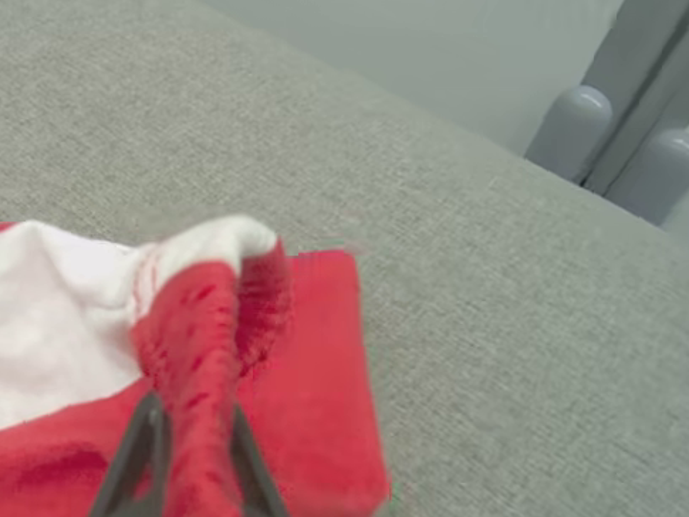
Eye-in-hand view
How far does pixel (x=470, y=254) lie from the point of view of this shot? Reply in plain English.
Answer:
Pixel (x=470, y=254) is at a depth of 254mm.
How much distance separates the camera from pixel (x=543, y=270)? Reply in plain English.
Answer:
Along the camera's viewing axis, pixel (x=543, y=270) is 257mm out.
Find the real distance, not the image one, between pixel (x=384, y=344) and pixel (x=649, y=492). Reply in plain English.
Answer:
Pixel (x=649, y=492) lies at a distance from pixel (x=384, y=344) of about 79mm.
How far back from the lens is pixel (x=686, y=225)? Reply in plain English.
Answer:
Seen from the camera, pixel (x=686, y=225) lies at a depth of 582mm.
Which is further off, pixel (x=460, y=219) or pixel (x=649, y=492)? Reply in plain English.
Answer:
Comparing how far pixel (x=460, y=219) and pixel (x=649, y=492) are from the camera, the farther is pixel (x=460, y=219).
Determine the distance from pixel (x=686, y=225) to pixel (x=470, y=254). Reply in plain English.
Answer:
As the crow flies, pixel (x=686, y=225) to pixel (x=470, y=254) is 384mm.
